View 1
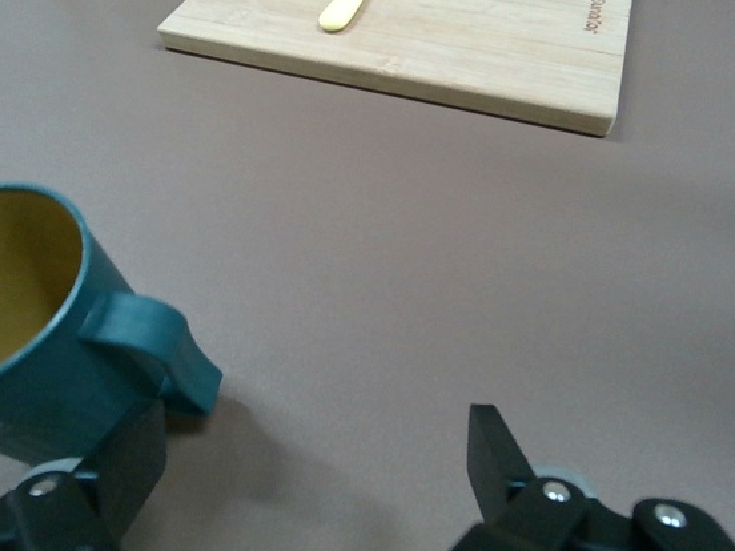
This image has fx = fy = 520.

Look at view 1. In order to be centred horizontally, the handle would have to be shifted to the right.
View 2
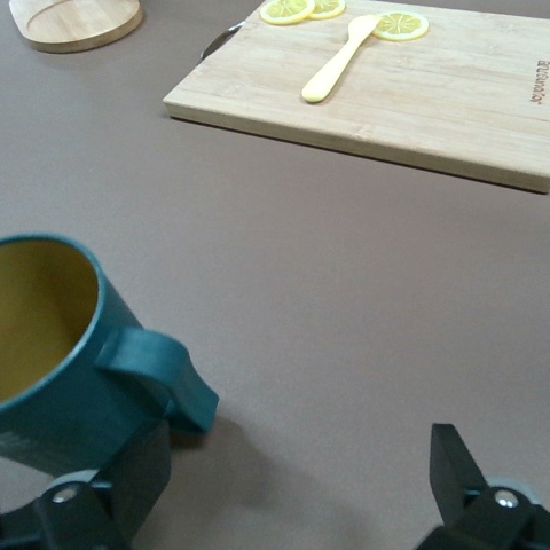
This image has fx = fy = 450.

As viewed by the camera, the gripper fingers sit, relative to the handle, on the right.
